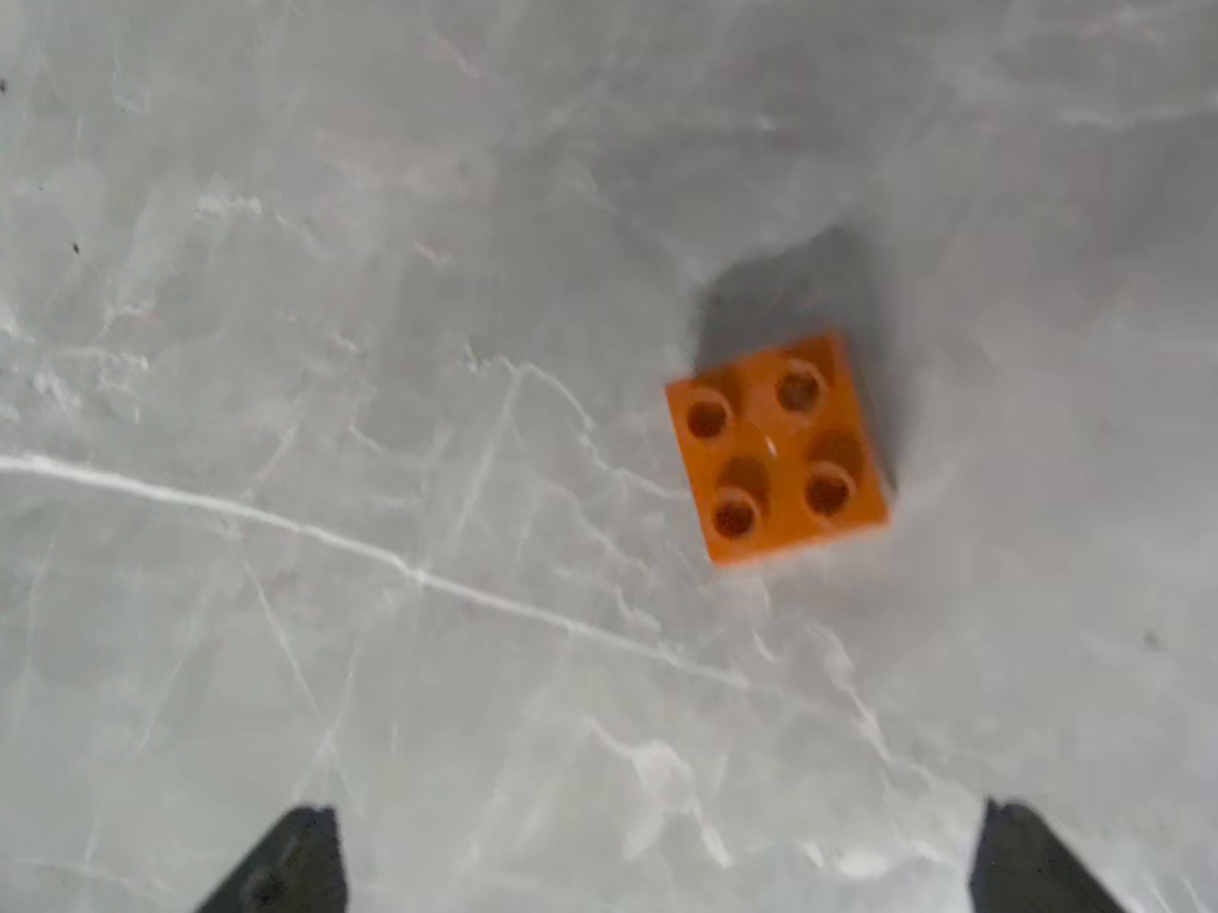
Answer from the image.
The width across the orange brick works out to 3.1 centimetres.
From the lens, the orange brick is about 15.8 centimetres away.
